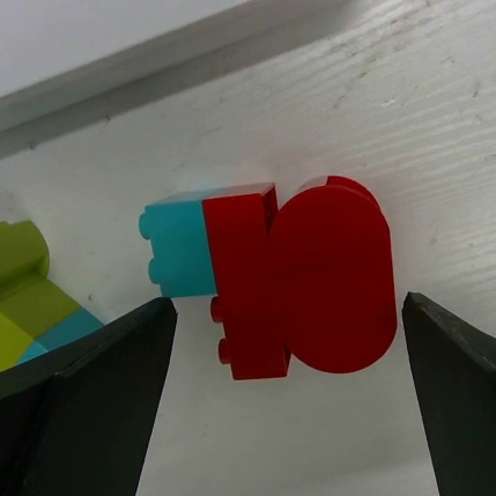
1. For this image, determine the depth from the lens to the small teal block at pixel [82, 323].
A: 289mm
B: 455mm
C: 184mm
C
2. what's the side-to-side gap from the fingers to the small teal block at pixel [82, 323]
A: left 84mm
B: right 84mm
A
